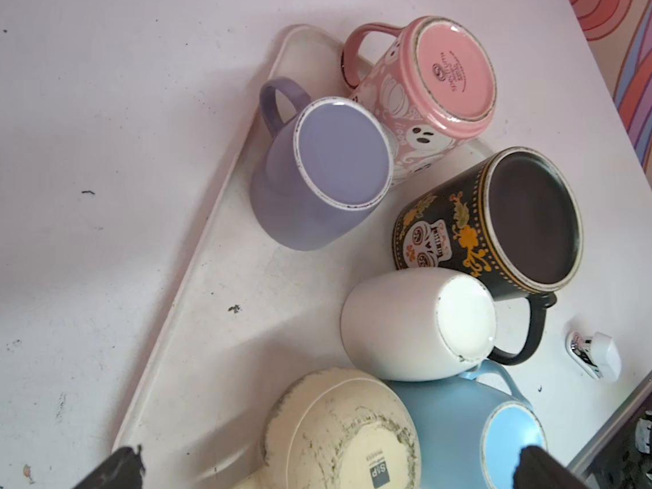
To reach the tan mug at 334,484 in this image, which way should the black mug at 495,226 go vertically? Down.
In the wrist camera image, does the black mug at 495,226 need to be moved right or left to be at the tan mug at 334,484? Left.
Looking across the image horizontally, which side of the gripper fingers is the tray at 251,329 on? Left.
The black mug at 495,226 won't move. To reach it, does the tray at 251,329 go up or down in the image? Up.
